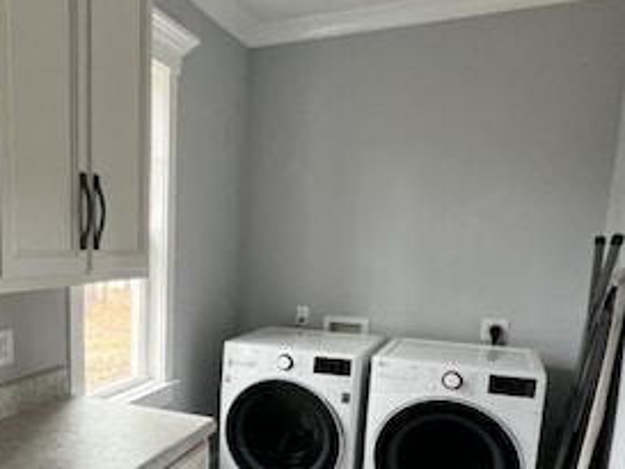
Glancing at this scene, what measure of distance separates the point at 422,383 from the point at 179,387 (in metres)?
1.14

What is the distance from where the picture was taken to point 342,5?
3450mm

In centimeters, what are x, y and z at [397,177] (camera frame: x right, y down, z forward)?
(40, -27, 349)

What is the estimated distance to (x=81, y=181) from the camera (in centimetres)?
154

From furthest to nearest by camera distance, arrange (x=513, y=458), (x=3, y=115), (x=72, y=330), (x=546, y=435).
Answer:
1. (x=546, y=435)
2. (x=513, y=458)
3. (x=72, y=330)
4. (x=3, y=115)

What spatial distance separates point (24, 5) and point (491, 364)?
7.43ft

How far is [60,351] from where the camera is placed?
6.21ft

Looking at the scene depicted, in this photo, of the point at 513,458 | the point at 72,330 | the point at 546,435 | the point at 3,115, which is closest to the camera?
the point at 3,115

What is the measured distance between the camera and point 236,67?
351 cm

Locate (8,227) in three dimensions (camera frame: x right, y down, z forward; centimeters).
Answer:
(-70, -2, 127)

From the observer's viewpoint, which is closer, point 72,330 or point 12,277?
point 12,277

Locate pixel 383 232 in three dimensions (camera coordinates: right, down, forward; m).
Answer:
(0.34, 0.02, 3.49)

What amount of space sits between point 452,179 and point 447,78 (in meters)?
0.50

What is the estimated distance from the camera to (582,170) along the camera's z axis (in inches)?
130

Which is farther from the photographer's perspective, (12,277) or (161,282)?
(161,282)

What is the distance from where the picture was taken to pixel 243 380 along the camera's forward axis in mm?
2834

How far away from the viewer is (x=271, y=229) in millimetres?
3617

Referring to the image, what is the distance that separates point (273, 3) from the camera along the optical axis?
3358 millimetres

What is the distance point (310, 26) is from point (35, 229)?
2511 millimetres

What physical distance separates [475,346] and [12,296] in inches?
91.4

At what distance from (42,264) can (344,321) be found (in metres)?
2.31

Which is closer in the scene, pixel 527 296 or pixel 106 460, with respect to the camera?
pixel 106 460

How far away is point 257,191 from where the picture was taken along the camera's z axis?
3644 millimetres
